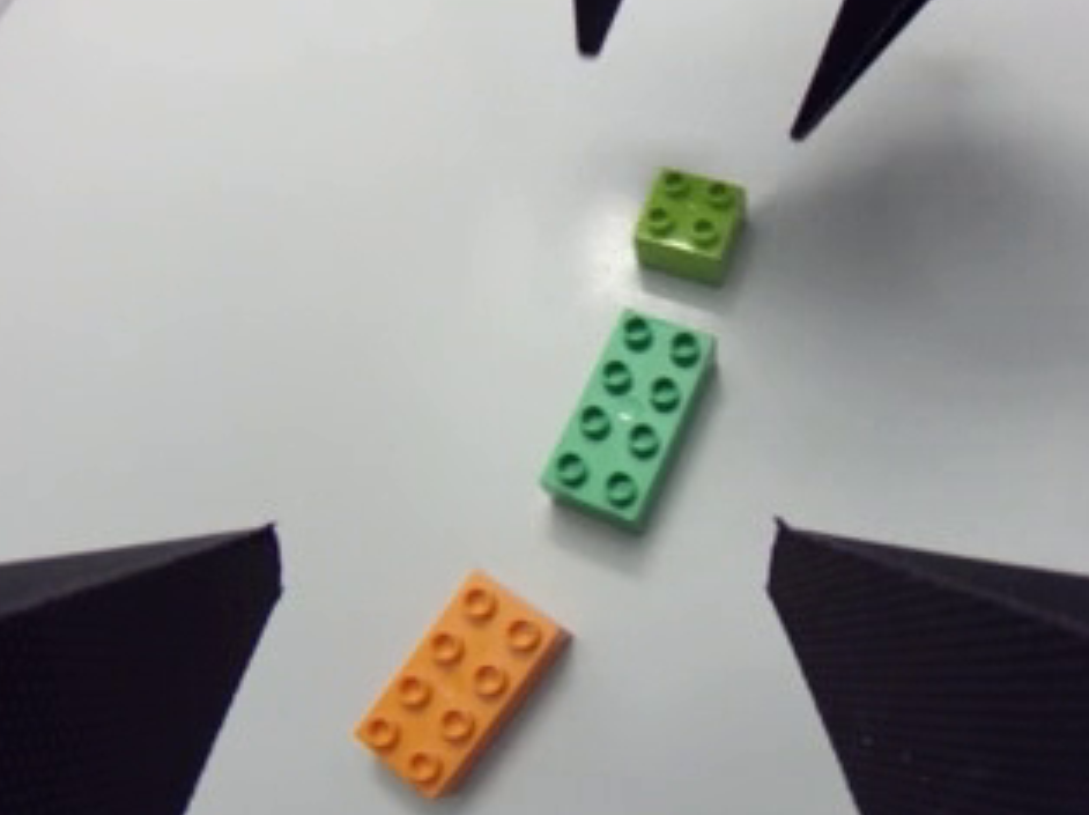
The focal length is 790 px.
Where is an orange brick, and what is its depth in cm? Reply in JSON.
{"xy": [456, 678], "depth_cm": 20.8}
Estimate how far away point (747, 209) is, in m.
0.277
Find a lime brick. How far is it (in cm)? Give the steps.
Location: (691, 223)
Endpoints: (638, 213), (739, 239)
Apparent size = √((739 − 638)² + (239 − 213)²) = 104 px
Actual size ≈ 3.5 cm
Distance from the camera = focal length × actual size ÷ apparent size = 790 × 3.5 ÷ 104 = 26.6 cm
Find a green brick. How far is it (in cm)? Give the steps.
Location: (632, 410)
Endpoints: (588, 512), (670, 324)
Apparent size = √((670 − 588)² + (512 − 324)²) = 205 px
Actual size ≈ 6.3 cm
Distance from the camera = focal length × actual size ÷ apparent size = 790 × 6.3 ÷ 205 = 24.3 cm
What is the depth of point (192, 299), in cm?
32.3
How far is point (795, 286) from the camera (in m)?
0.259
